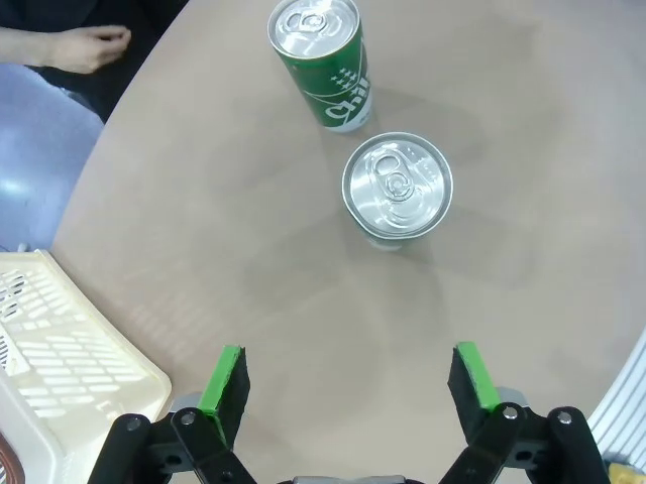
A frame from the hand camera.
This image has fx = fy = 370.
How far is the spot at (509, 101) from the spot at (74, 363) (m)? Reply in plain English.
The distance separating the spot at (509, 101) and the spot at (74, 363) is roughly 0.448 m.
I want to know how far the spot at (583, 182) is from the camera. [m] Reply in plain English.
The distance from the camera to the spot at (583, 182) is 0.262 m.
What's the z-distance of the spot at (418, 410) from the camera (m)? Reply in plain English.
The distance between the lens and the spot at (418, 410) is 0.289 m.
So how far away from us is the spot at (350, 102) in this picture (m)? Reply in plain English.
From the viewpoint of this photo, the spot at (350, 102) is 0.243 m away.
